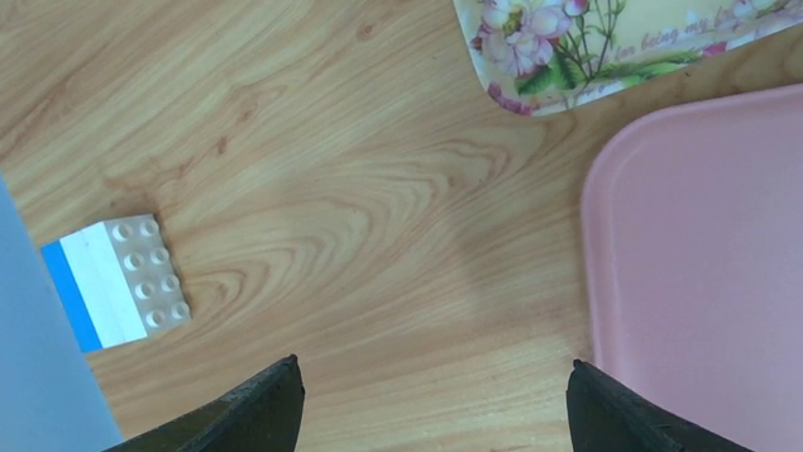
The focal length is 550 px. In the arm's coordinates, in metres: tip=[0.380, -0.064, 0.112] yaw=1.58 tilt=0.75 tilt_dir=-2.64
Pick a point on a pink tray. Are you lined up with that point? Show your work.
Pink tray: pixel (774, 200)
Where the gripper would land if it went straight down: (526, 296)
Error right in the image ≈ 0.087 m
Error up in the image ≈ 0.045 m
Image right, in the arm's axes = (cos(yaw), sin(yaw)) = (cos(1.58), sin(1.58)) = (-0.009, 1.000)
Image up, in the arm's axes = (-sin(yaw), cos(yaw)) = (-1.000, -0.009)
Move = error right × image right + error up × image up = 0.087 × (-0.009, 1.000) + 0.045 × (-1.000, -0.009) = (-0.046, 0.087) m
Goal = tip + move = (0.380, -0.064) + (-0.046, 0.087) = (0.334, 0.023) m
Length of the move = √((-0.046)² + 0.087²) = 0.098 m
Lined up (within 0.02 m)? 0.098 ≥ 0.02, so no
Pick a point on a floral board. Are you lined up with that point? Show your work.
Floral board: pixel (562, 48)
Where the gripper would land if it went straight down: (526, 296)
Error right in the image ≈ 0.010 m
Error up in the image ≈ 0.097 m
Image right, in the arm's axes = (cos(yaw), sin(yaw)) = (cos(1.58), sin(1.58)) = (-0.009, 1.000)
Image up, in the arm's axes = (-sin(yaw), cos(yaw)) = (-1.000, -0.009)
Move = error right × image right + error up × image up = 0.010 × (-0.009, 1.000) + 0.097 × (-1.000, -0.009) = (-0.097, 0.009) m
Goal = tip + move = (0.380, -0.064) + (-0.097, 0.009) = (0.283, -0.055) m
Length of the move = √((-0.097)² + 0.009²) = 0.097 m
Lined up (within 0.02 m)? 0.097 ≥ 0.02, so no
